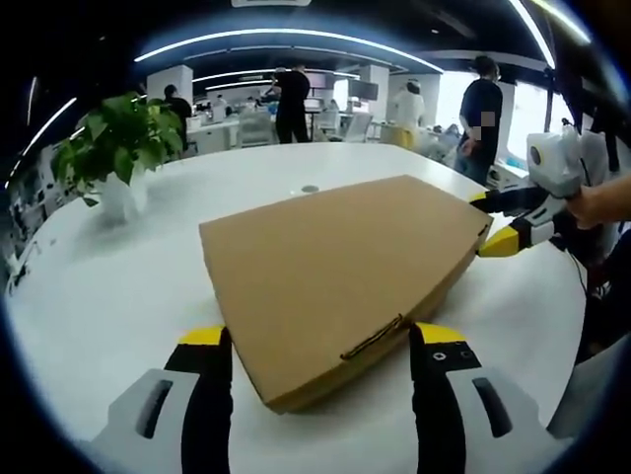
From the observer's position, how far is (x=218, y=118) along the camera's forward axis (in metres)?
4.116

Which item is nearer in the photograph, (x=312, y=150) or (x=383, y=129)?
(x=312, y=150)

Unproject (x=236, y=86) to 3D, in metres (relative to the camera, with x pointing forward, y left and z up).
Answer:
(4.747, 2.649, 4.539)

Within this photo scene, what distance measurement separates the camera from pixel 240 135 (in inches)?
101.22

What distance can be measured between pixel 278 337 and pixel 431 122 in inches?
230.33

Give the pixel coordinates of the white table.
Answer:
(99,296)

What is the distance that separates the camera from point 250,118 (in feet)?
8.184

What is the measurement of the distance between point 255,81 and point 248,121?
4001 mm

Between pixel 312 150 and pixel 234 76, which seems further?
pixel 234 76

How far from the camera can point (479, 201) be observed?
0.219 metres

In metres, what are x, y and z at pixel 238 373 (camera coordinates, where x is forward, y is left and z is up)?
(0.140, 0.073, -0.119)

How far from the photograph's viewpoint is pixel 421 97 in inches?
103.25

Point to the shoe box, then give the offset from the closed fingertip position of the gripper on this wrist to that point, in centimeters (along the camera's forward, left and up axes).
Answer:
(340,272), offset (-0.3, -1.3, 2.9)

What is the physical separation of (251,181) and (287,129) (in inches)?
85.53

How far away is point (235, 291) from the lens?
105 millimetres

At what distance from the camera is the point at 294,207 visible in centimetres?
18.3

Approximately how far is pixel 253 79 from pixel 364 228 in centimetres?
695.3

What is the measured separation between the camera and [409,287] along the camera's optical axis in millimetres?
112
